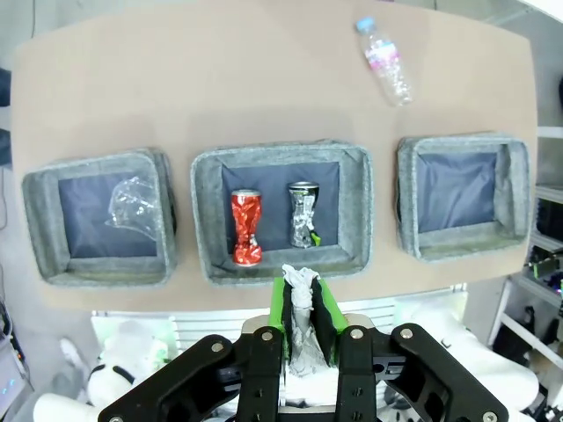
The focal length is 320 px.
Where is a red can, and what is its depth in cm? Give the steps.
Position in the image: (245, 227)
Opposite edges: (246, 190), (246, 265)
Span in the image = 265 - 190 = 75 px
Actual span ≈ 12.7 cm
Depth = focal length · actual span / span in the image = 320 · 12.7 / 75 = 54.2 cm
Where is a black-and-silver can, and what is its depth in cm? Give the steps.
Position in the image: (303, 215)
Opposite edges: (303, 181), (304, 247)
Span in the image = √((304 - 303)² + (247 - 181)²) = 66 px
Actual span ≈ 11.3 cm
Depth = focal length · actual span / span in the image = 320 · 11.3 / 66 = 54.8 cm
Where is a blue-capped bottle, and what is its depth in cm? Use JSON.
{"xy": [386, 64], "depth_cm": 48.9}
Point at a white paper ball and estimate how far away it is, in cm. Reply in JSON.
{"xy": [302, 325], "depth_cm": 13.7}
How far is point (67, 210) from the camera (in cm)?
52.9
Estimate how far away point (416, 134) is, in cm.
56.4
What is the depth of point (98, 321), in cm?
73.8
